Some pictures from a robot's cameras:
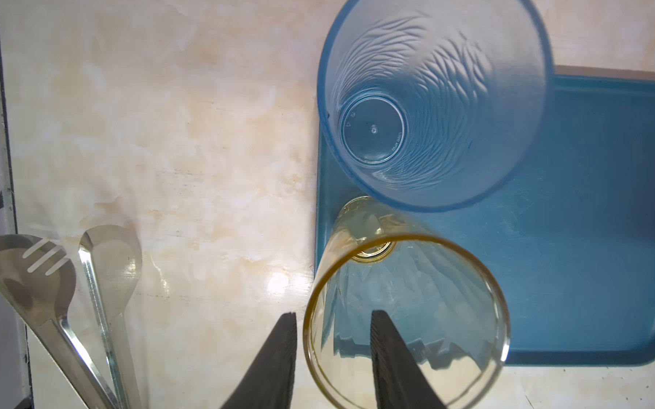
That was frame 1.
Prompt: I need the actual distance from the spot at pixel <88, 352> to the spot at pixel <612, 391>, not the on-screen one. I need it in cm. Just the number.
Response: 57.2

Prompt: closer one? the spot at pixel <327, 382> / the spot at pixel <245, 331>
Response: spot at pixel <327, 382>

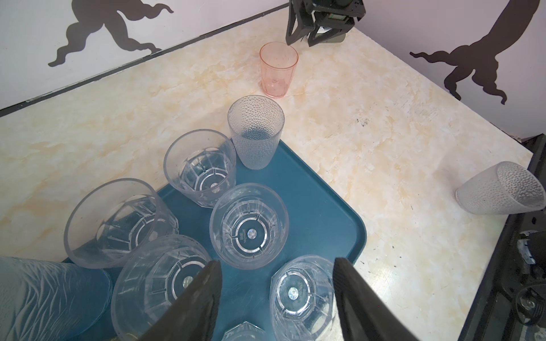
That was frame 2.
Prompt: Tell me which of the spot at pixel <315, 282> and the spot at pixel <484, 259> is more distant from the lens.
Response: spot at pixel <484, 259>

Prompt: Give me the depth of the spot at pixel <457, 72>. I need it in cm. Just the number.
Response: 51.0

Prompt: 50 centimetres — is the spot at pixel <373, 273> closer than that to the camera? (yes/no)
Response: Yes.

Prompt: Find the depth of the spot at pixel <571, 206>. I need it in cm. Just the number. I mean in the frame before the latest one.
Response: 23.6

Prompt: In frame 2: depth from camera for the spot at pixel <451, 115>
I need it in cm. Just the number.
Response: 44.9

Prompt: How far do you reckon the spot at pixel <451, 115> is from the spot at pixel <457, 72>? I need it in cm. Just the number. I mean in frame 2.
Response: 15.3

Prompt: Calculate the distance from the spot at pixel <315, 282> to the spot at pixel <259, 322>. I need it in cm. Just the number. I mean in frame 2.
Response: 8.6

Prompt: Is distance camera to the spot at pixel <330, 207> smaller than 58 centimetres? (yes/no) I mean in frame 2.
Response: Yes.

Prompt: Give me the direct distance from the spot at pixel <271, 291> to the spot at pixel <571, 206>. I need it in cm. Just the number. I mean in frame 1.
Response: 30.8

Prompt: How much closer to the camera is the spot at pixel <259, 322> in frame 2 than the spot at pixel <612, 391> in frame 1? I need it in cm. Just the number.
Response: 4.8

